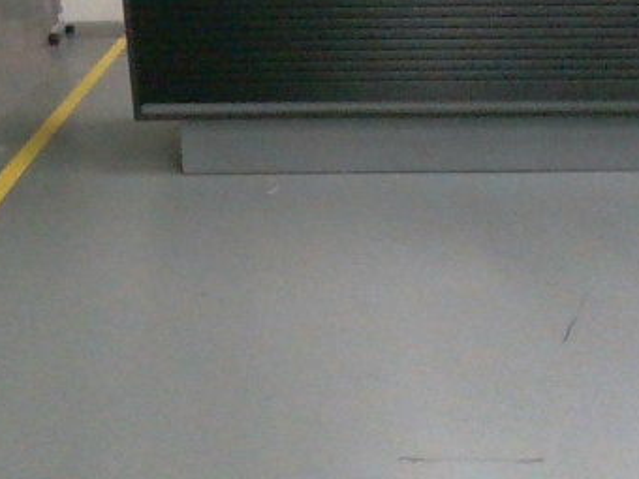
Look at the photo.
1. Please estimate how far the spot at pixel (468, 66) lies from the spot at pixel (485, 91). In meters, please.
0.07m
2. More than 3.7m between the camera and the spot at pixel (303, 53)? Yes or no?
No
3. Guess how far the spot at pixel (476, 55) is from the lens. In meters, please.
1.74m
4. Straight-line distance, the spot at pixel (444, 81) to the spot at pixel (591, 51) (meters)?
0.32m
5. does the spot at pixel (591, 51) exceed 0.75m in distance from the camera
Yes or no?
Yes
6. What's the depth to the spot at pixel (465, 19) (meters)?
1.71m
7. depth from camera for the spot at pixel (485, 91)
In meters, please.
1.77m
